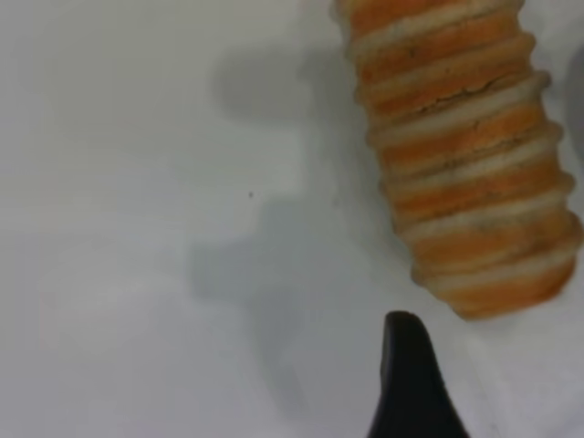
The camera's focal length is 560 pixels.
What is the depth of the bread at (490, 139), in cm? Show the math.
Physical size: about 6.2 cm
Edge pixels: (380, 166), (555, 124)
Size in the image = sqrt((555 - 380)^2 + (166 - 124)^2) = 180 px
Depth = focal length * physical size / size in the image = 560 * 6.2 / 180 = 19.3 cm
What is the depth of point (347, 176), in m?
0.239
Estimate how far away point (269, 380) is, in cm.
25.7
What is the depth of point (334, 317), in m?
0.250
